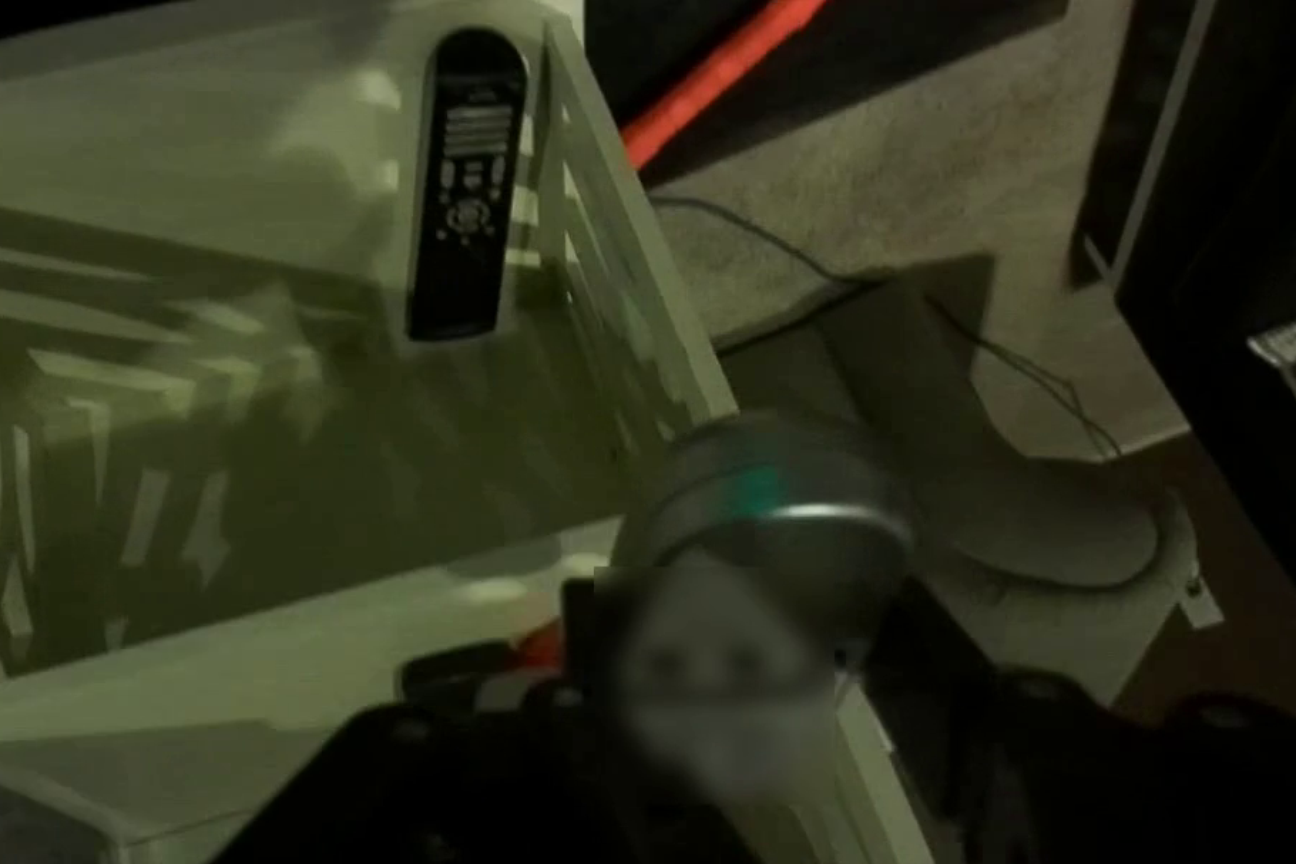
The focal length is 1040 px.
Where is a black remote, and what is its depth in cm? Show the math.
Position in the image: (466, 185)
Opposite edges: (419, 181), (512, 190)
Size in the image = √((512 - 419)² + (190 - 181)²) = 93 px
True size ≈ 5.7 cm
Depth = focal length · true size / size in the image = 1040 · 5.7 / 93 = 63.7 cm
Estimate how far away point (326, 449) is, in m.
0.719
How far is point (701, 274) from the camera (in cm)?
162.5
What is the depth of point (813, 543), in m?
0.151
